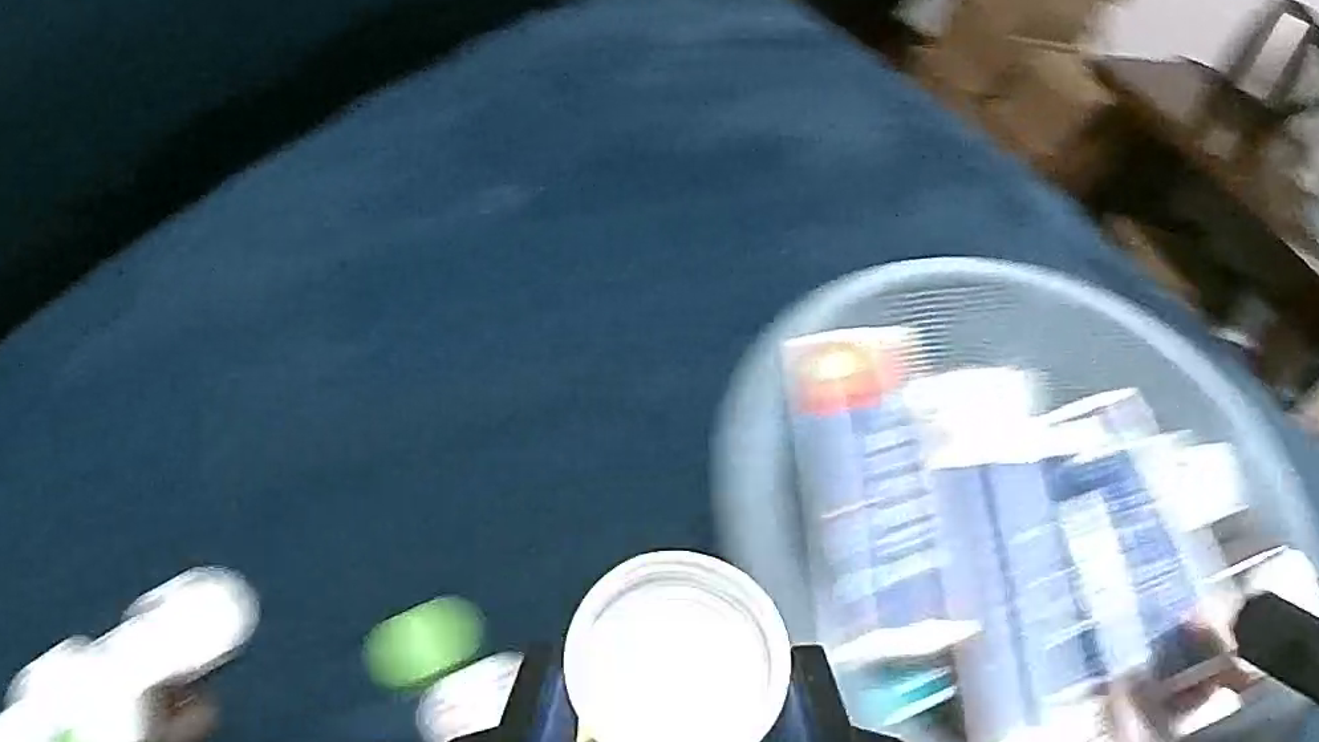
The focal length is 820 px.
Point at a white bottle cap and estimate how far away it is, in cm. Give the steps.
Location: (677, 678)
Endpoints: (563, 663), (791, 663)
Size in the image = 791 - 563 = 228 px
Actual size ≈ 3.3 cm
Distance from the camera = focal length * actual size / size in the image = 820 * 3.3 / 228 = 11.9 cm
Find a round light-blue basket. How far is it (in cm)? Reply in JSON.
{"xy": [757, 377], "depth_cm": 29.3}
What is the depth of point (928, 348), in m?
0.355
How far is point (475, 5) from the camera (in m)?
0.523
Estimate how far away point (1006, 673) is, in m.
0.215
